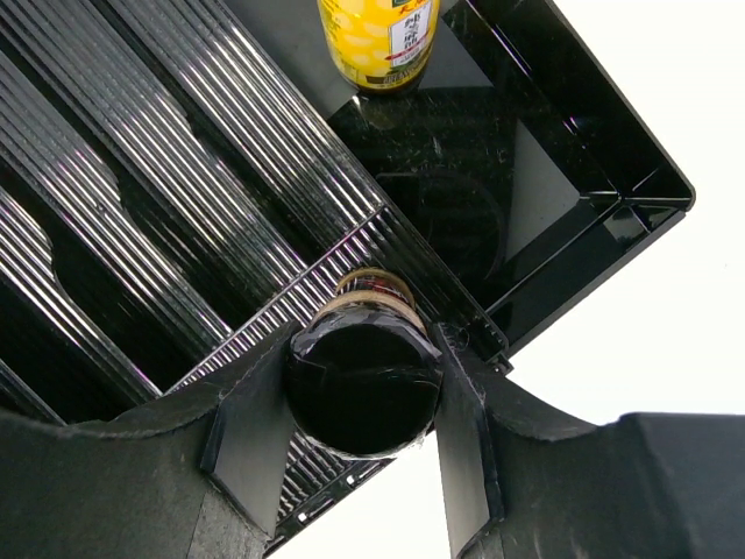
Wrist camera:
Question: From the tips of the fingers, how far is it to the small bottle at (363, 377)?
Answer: 3.3 cm from the fingertips.

